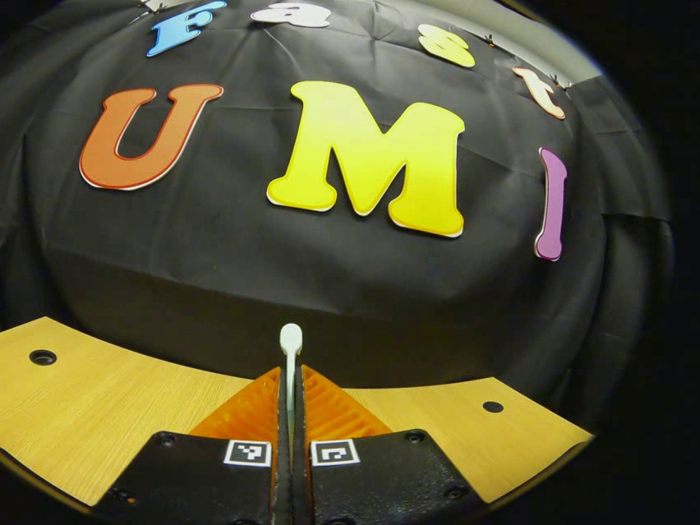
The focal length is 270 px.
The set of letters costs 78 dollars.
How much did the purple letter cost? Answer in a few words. Can't tell from the photo.
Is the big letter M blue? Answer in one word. No
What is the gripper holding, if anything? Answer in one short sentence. It is holding a thin, pale stick-like object with a rounded end.
How far is the spot at pixel 290,347 from where the picture was taken in m? Digits only. 0.140
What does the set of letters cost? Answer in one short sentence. The set of letters costs 78 dollars.
